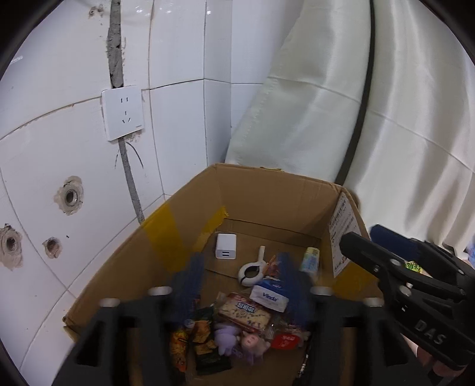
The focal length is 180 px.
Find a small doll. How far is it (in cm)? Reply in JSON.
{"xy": [252, 343], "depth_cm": 18.8}
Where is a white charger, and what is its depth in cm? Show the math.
Position in the image: (226, 245)
Opposite edges: (225, 259), (226, 233)
Apparent size = √((226 - 225)² + (259 - 233)²) = 26 px
Physical size ≈ 5.1 cm
Depth = focal length · physical size / apparent size = 180 · 5.1 / 26 = 35.3 cm
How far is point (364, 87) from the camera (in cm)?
19.9
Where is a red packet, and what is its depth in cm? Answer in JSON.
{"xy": [284, 341], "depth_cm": 18.9}
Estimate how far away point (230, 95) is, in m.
0.352
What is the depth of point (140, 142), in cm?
29.7
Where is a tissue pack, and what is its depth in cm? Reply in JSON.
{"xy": [268, 295], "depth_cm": 21.9}
